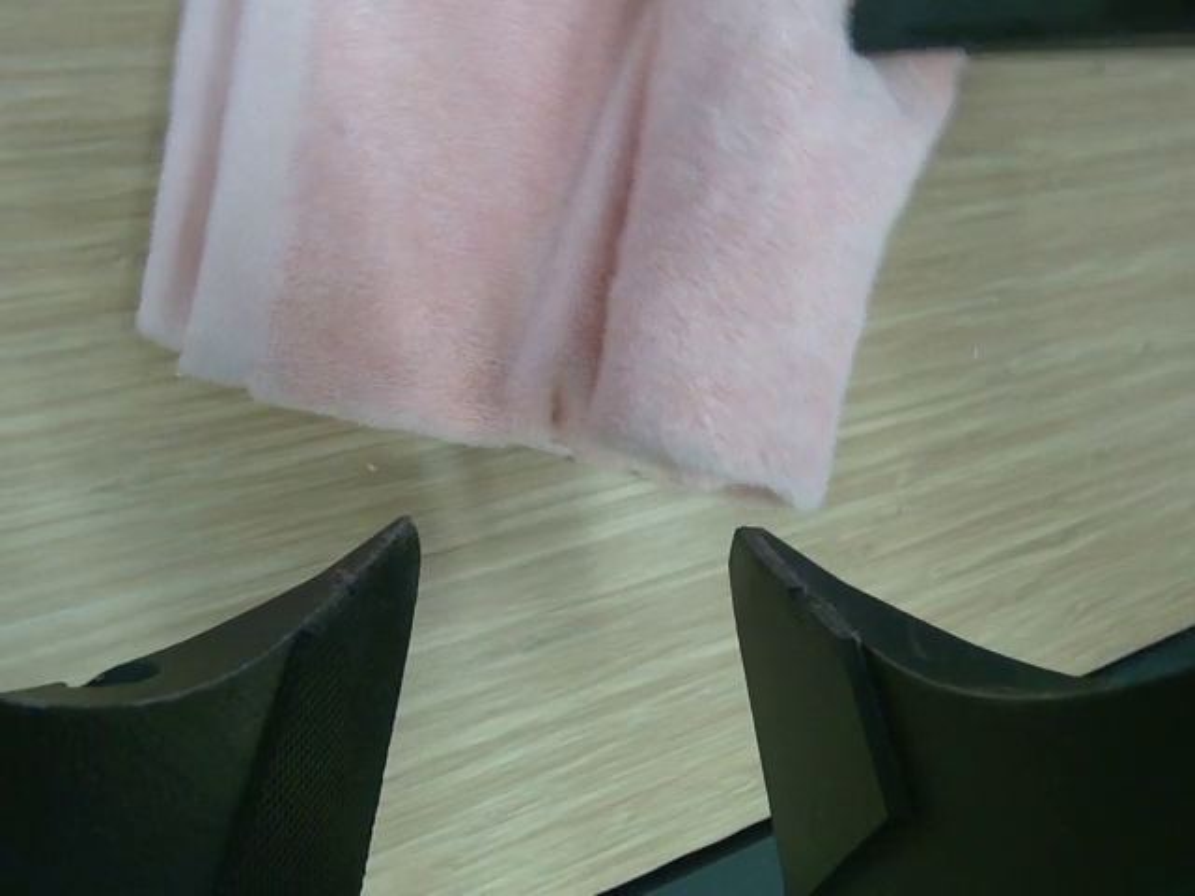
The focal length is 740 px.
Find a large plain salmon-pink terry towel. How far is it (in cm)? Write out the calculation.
Pixel: (583, 228)
Opposite edges: (168, 130), (878, 264)
Span in pixels = √((878 - 168)² + (264 - 130)²) = 723 px
Physical span ≈ 17.7 cm
Depth = focal length · physical span / span in pixels = 740 · 17.7 / 723 = 18.1 cm
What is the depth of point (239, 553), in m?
0.194
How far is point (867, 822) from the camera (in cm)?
8.1
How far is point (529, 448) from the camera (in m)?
0.219
